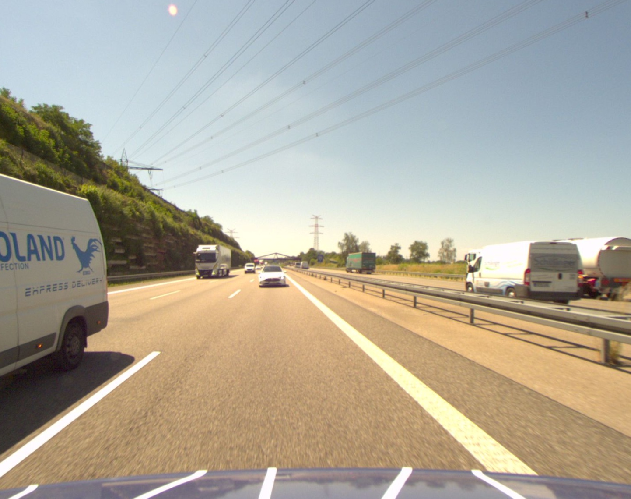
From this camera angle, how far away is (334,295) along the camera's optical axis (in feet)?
65.3

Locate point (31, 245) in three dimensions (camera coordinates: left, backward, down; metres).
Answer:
(3.67, -4.72, -0.06)

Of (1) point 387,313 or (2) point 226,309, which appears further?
(2) point 226,309

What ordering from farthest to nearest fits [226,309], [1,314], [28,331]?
[226,309] > [28,331] > [1,314]

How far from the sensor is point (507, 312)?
7.98 metres

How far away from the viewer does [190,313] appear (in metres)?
13.1

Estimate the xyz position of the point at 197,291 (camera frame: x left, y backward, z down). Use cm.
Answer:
(729, -2330, 260)

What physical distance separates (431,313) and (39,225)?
36.4 feet

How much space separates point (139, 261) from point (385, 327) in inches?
1696

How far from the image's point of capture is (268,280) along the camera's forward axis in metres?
26.2

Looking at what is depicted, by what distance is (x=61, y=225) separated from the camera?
5.54m

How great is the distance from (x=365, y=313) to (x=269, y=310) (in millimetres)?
3373

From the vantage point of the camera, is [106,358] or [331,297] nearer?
[106,358]

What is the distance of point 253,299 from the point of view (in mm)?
17984

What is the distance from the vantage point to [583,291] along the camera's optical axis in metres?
12.5

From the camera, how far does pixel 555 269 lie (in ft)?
45.1

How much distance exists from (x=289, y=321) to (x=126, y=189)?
5719 cm

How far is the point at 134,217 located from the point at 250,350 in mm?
45835

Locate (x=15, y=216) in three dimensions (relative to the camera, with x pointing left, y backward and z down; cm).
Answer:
(371, -452, -41)

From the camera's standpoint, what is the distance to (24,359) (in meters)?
4.36

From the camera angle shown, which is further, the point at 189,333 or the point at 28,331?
the point at 189,333

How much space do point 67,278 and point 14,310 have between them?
1.29 metres

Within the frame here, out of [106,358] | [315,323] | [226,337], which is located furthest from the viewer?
[315,323]
